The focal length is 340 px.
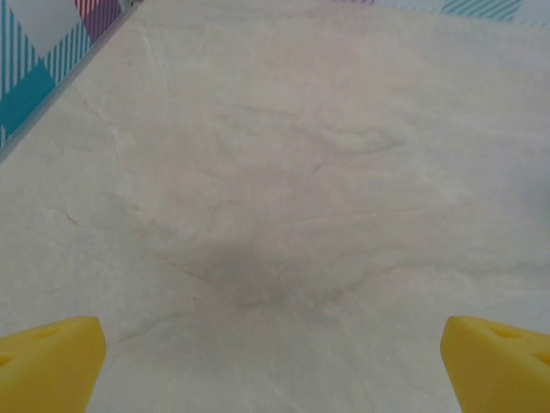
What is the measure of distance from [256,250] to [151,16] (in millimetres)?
339

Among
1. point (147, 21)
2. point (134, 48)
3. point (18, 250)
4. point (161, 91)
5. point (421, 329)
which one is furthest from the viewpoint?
point (147, 21)

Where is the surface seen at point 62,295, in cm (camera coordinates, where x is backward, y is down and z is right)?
(-21.8, 5.7, -13.6)

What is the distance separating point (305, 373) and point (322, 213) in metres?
0.11

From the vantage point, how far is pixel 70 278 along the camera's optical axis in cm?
22.4

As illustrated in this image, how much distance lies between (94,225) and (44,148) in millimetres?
101

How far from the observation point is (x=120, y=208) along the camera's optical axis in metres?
0.26

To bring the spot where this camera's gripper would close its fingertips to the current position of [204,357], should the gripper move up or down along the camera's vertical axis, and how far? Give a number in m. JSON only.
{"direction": "down", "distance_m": 0.053}

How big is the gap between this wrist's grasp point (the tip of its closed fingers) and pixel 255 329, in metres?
0.12

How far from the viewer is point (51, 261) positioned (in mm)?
231

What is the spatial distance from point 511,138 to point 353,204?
0.17 metres

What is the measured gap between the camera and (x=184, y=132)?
0.30 meters

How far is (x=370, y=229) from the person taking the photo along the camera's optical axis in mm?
247

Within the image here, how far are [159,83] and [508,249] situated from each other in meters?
0.34

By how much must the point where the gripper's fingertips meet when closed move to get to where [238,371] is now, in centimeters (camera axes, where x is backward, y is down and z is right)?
(-10.2, 6.0, -1.9)

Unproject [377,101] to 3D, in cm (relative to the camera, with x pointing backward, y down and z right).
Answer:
(-32.4, -10.2, 10.4)

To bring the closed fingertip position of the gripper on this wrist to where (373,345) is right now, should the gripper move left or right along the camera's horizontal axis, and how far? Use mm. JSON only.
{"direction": "right", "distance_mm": 62}

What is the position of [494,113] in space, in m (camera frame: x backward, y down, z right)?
(-0.317, -0.090, 0.213)

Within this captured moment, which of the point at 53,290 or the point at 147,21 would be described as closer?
the point at 53,290

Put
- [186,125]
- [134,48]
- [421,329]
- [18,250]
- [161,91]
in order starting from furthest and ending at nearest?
[134,48] > [161,91] > [186,125] > [18,250] > [421,329]

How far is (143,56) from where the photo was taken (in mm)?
361

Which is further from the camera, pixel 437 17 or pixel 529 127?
pixel 437 17

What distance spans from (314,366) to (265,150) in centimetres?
17.1

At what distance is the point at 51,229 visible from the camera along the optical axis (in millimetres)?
245

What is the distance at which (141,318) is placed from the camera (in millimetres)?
211

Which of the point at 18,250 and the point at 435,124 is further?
the point at 435,124

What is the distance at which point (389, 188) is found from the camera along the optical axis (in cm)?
26.8
